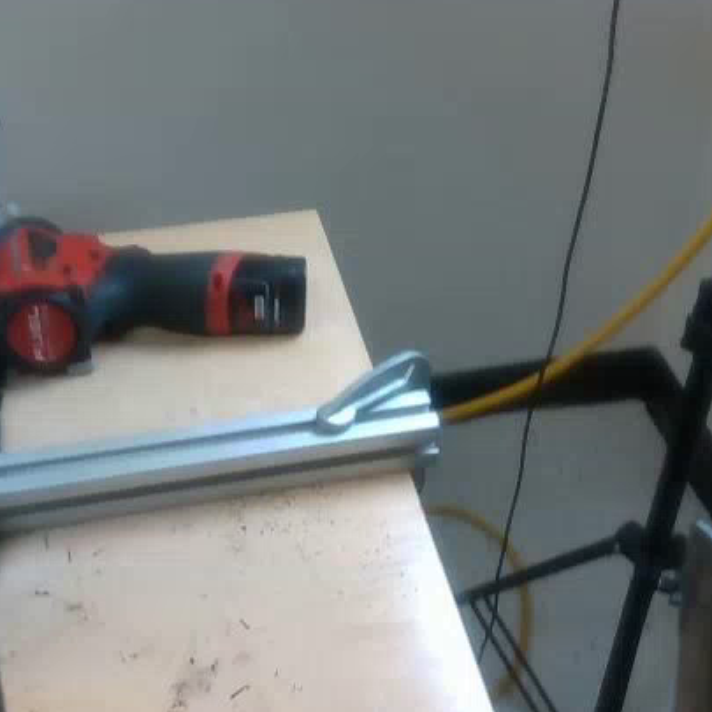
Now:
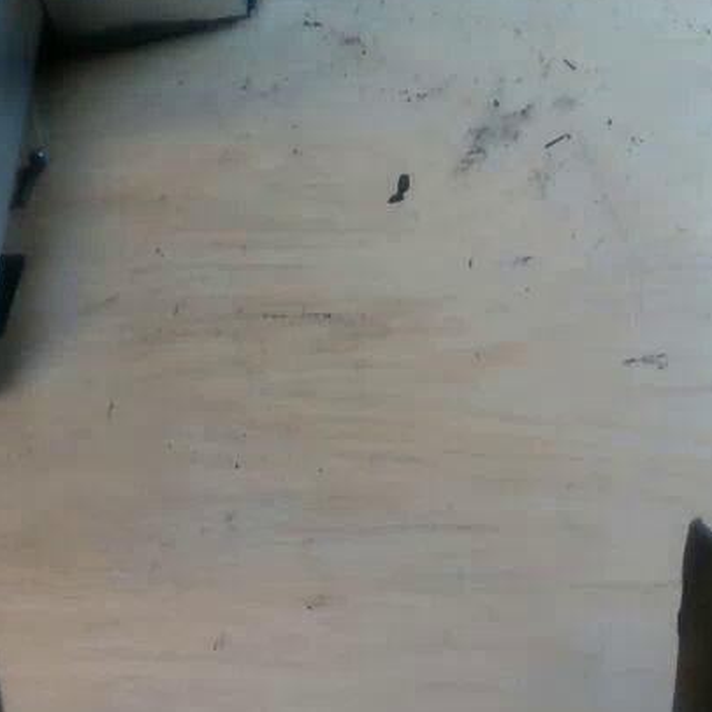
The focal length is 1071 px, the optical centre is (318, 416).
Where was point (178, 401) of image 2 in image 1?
out of view
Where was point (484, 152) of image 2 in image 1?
[184, 704]
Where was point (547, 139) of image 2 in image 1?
[232, 691]
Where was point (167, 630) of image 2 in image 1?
out of view
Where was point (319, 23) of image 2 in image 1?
[47, 592]
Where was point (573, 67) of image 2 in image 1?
[247, 626]
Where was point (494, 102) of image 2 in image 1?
[190, 659]
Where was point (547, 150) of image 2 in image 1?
[232, 700]
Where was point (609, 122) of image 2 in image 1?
[276, 673]
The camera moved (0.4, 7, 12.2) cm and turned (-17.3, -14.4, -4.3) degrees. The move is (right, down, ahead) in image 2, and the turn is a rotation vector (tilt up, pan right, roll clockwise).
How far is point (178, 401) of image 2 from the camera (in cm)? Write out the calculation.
Same point in image 1: out of view, so can't triangulate
Depth by eye ≈ 33.5 cm
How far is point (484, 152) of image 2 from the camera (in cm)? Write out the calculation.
Same point in image 1: (184, 704)
Lens distortion: small
Without the rotation = (184, 704) rotated by (17.3, 14.4, 4.3) degrees = (448, 372)
Shift in y = 372 - 152 = 220 px
Pixels from centre = 372 - 416 = -44 px
Depth = (focal length * move down - pixels from centre * move ahead) / shift = (1071 * 7 - (-44) * 12.2) / 220 = (7497 - (-536.8)) / 220 = 8033.8 / 220 = 36.5 cm
